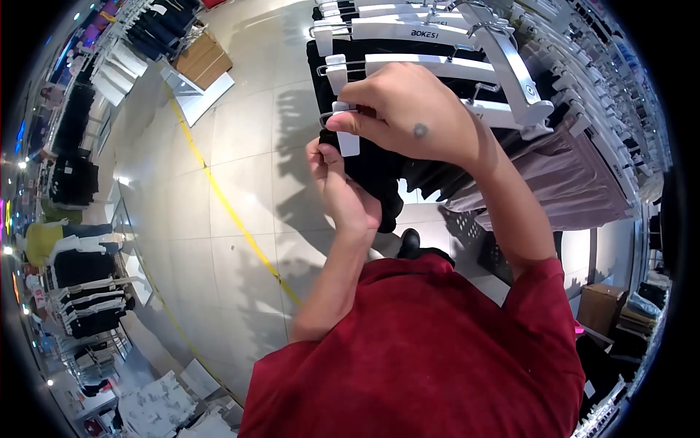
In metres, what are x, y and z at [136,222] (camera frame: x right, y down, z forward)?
(-2.491, -0.012, 1.930)

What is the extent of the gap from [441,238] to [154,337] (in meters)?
2.999

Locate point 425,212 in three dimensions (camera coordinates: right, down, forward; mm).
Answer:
(572, -75, 1385)

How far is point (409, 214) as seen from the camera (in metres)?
1.421

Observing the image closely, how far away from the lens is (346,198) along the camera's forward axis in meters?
0.238

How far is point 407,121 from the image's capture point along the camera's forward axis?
0.145 meters

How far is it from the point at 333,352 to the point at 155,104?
320.0 centimetres

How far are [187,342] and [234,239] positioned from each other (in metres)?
1.296

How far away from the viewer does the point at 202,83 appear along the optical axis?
1.534 m

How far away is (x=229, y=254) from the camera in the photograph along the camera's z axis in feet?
5.295

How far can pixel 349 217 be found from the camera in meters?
0.246

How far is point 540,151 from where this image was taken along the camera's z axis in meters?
0.321

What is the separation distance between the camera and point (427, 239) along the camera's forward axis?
1.407 metres

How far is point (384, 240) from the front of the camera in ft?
4.647

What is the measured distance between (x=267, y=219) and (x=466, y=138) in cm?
155.2

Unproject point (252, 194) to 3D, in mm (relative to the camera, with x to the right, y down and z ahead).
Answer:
(-646, -220, 1595)
